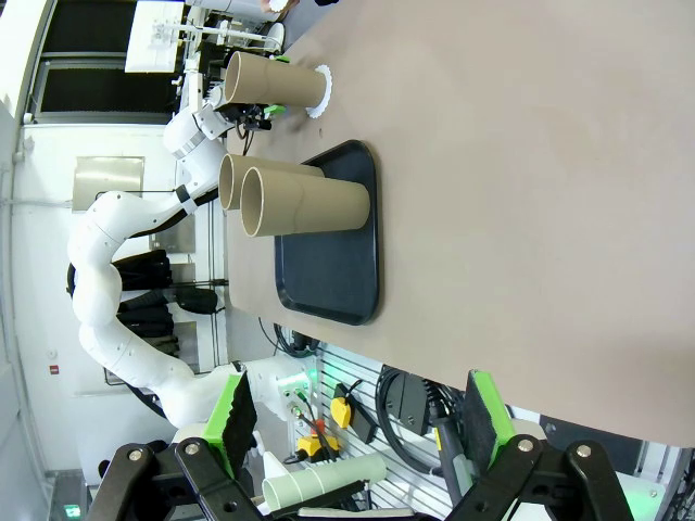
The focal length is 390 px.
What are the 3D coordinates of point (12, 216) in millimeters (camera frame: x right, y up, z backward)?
(-3508, 564, -2968)

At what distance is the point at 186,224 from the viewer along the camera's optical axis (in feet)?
13.086

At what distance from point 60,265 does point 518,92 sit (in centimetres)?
435.6

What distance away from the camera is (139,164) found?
3647 mm

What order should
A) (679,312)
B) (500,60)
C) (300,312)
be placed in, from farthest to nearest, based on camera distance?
(300,312)
(500,60)
(679,312)

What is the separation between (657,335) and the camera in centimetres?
22.7

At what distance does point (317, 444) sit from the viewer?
90.8 cm

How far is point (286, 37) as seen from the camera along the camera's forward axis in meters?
2.777

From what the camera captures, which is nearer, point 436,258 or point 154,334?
point 436,258

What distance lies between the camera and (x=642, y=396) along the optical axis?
235 mm

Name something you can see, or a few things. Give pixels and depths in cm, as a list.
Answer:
- cups (310, 207): 47.1 cm

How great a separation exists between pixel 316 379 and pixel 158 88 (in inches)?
161.90

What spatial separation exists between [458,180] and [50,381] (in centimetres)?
462.3

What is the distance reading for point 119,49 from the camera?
327.5cm

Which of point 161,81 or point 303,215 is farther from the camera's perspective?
point 161,81

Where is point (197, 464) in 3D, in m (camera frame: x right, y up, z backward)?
(-0.040, -0.051, -0.089)

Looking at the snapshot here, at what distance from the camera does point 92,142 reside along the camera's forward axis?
11.027 ft

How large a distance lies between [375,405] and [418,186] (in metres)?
0.517
